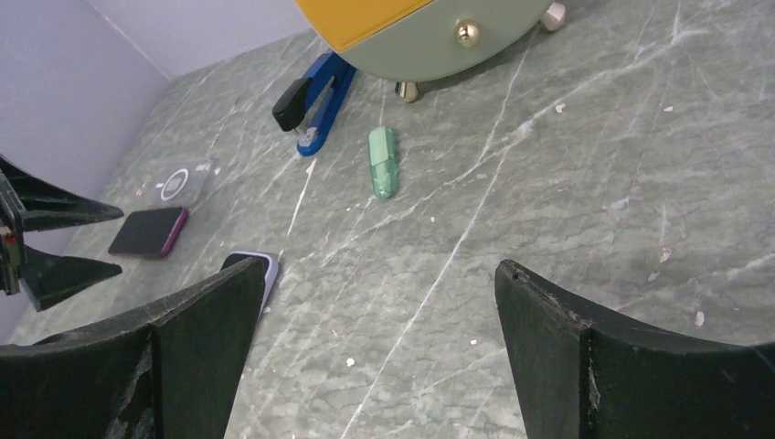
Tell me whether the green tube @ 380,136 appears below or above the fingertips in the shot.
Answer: above
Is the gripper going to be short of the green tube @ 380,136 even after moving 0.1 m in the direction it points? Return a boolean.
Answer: true
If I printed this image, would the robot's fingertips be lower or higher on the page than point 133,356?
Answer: higher
